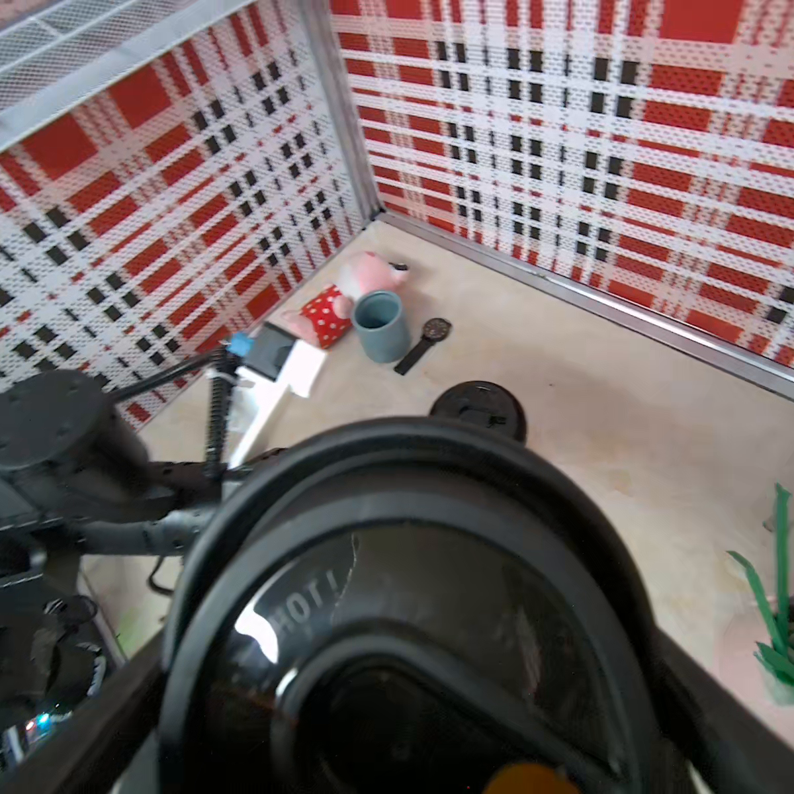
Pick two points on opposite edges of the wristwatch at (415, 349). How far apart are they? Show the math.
True size ≈ 11.2 cm
Edge pixels: (394, 371), (446, 319)
Size in the image = √((446 - 394)² + (371 - 319)²) = 74 px
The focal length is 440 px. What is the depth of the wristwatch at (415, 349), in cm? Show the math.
Depth = focal length · true size / size in the image = 440 · 11.2 / 74 = 66.6 cm
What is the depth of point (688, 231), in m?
0.546
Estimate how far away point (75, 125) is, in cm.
53.9
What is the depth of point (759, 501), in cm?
46.8
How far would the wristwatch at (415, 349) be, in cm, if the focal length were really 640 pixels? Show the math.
Depth = focal length · true size / size in the image = 640 · 11.2 / 74 = 96.9 cm
